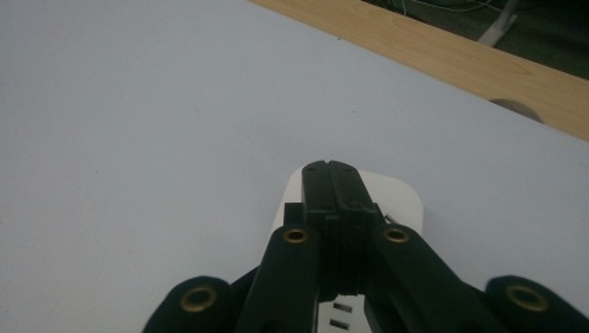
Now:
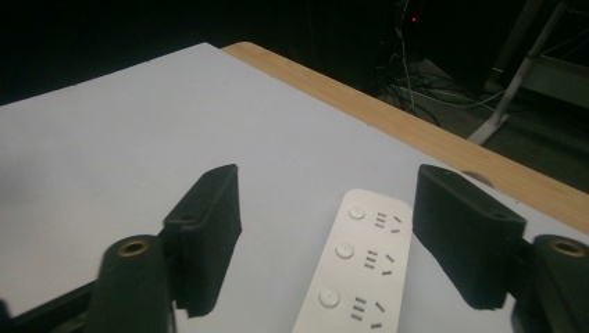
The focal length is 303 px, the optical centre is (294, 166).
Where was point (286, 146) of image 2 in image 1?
[206, 88]
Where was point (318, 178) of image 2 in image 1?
[256, 139]
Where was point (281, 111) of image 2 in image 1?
[202, 31]
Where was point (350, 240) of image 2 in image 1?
hidden
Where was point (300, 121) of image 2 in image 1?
[232, 44]
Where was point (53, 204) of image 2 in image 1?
out of view
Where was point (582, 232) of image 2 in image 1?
out of view
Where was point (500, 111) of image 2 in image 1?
[509, 11]
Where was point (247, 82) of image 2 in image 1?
out of view
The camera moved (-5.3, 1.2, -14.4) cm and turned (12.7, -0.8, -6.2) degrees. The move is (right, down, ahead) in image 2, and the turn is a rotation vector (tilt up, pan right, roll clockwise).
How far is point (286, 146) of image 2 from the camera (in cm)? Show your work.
Match in image 1: (206, 88)
Lens distortion: small
Corrected for the turn = (206, 88) rotated by (-12.7, 0.8, 6.2) degrees = (219, 148)
Shift in x = 219 − 286 = -67 px
Pixels from centre = 219 − 294 = -75 px
Depth = (focal length × move right − pixels from centre × move ahead) ÷ shift = (303 × (-5.3) − (-75) × (-14.4)) ÷ (-67) = (-1605.9 − 1080) ÷ (-67) = -2685.9 ÷ (-67) = 40.1 cm
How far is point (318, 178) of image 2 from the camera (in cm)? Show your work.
Match in image 1: (256, 139)
Lens distortion: small
Corrected for the turn = (256, 139) rotated by (-12.7, 0.8, 6.2) degrees = (260, 203)
Shift in x = 260 − 318 = -58 px
Pixels from centre = 260 − 294 = -34 px
Depth = (focal length × move right − pixels from centre × move ahead) ÷ shift = (303 × (-5.3) − (-34) × (-14.4)) ÷ (-58) = (-1605.9 − 489.6) ÷ (-58) = -2095.5 ÷ (-58) = 36.1 cm
